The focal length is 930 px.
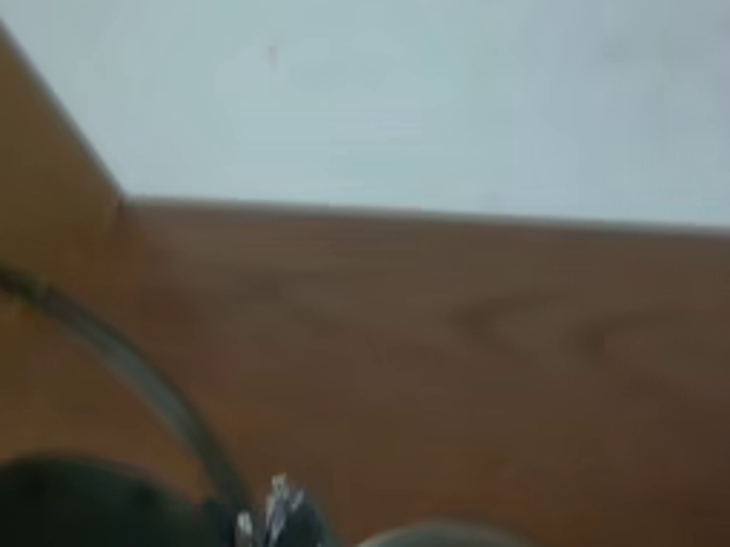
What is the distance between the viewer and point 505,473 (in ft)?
1.84

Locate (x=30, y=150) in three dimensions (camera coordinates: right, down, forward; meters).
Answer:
(-0.355, -0.131, 0.943)

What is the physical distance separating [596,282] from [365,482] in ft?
0.67

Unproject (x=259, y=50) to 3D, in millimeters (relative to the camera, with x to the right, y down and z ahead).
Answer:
(-86, -179, 733)

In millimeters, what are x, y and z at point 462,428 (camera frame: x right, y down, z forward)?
(58, 95, 597)

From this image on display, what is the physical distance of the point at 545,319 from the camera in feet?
2.09

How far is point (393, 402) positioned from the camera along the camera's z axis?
63.6cm

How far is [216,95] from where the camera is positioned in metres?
0.81

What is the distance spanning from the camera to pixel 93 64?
871 millimetres

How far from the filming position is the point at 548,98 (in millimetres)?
624

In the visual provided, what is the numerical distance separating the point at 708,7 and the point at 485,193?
9.23 inches

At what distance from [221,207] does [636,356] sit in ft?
1.53

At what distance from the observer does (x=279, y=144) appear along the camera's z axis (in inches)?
32.01

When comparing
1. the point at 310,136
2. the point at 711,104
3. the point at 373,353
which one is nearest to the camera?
the point at 711,104

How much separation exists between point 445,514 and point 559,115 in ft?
0.88

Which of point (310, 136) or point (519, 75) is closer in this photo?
point (519, 75)

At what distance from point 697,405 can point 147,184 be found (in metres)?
0.63

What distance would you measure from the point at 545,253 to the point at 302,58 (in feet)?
0.77

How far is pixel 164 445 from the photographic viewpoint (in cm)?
69.8

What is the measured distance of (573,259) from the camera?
667 mm

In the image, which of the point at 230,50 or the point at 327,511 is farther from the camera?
the point at 230,50

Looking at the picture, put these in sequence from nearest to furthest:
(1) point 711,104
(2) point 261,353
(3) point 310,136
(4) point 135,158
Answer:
(1) point 711,104, (2) point 261,353, (3) point 310,136, (4) point 135,158

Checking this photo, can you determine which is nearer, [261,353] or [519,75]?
[519,75]
